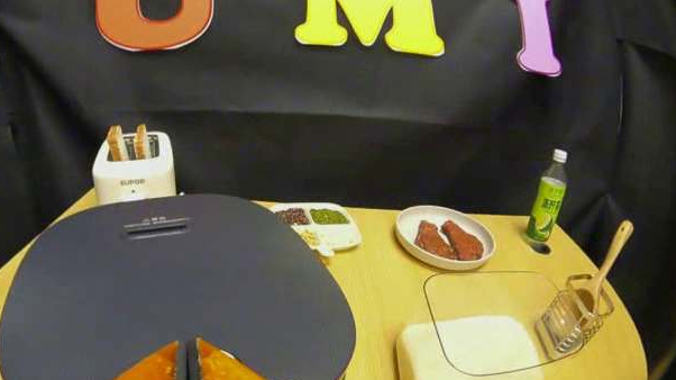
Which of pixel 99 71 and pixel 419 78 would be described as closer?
pixel 99 71

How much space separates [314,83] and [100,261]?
0.615m

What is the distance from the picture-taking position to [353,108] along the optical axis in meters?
0.738

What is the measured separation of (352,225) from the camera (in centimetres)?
62.4

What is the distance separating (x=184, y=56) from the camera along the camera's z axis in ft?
2.040

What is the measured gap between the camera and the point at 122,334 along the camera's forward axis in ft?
0.430

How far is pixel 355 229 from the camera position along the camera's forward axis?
1.999 feet

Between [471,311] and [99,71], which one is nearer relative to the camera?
[471,311]

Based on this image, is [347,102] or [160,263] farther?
[347,102]

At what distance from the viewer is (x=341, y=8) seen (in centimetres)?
65.3

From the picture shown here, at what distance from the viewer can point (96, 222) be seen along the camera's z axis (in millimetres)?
202

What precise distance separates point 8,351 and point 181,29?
0.695 m

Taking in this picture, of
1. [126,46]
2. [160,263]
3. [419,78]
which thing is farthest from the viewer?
[419,78]

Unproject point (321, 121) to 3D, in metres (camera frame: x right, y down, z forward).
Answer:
(-0.029, -0.158, 0.735)

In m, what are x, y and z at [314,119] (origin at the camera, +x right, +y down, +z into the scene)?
(-0.042, -0.162, 0.730)

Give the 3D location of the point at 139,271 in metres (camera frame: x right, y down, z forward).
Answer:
(-0.107, 0.053, 0.172)

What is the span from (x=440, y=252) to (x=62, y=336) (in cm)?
54.1

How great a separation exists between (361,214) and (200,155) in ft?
1.176

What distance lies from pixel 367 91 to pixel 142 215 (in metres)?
0.605

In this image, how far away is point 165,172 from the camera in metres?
0.433

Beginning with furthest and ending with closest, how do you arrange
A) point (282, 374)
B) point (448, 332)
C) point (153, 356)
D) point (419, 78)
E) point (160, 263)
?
point (419, 78)
point (448, 332)
point (160, 263)
point (282, 374)
point (153, 356)

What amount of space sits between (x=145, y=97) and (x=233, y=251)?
595mm

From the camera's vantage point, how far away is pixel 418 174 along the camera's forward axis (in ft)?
2.701
